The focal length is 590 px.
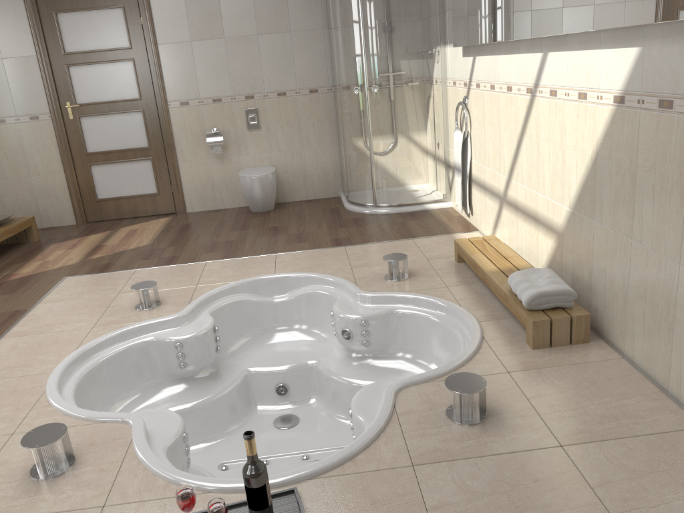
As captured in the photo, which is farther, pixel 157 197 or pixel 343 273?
pixel 157 197

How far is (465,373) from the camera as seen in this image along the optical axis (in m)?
2.21

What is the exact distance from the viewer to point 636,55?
7.10 feet

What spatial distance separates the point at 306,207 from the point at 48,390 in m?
3.32

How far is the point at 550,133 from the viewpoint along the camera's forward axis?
297 cm

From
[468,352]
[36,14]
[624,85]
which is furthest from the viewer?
[36,14]

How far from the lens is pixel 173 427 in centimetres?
236

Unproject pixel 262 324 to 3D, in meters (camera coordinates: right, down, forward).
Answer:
(-0.51, 0.43, 3.80)

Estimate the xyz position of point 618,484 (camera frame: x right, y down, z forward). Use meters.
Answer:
(0.83, 0.68, 1.77)

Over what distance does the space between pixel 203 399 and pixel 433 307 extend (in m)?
1.35

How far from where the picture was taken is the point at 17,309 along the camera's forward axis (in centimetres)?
367

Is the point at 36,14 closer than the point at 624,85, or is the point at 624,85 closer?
the point at 624,85

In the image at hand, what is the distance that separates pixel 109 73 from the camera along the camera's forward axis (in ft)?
17.8

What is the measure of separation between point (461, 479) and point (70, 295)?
9.63 feet

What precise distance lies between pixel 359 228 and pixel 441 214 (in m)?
0.72

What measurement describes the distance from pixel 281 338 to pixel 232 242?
1.19 m

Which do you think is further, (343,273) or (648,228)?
(343,273)

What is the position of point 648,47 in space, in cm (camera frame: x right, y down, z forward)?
(108, -74, 209)

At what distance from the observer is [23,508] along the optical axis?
6.26ft

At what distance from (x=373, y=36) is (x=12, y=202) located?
12.3ft

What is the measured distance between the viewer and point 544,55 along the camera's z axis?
9.65 feet

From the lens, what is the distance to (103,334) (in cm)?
319

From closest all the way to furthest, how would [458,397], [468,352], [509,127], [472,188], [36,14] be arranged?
[458,397] → [468,352] → [509,127] → [472,188] → [36,14]
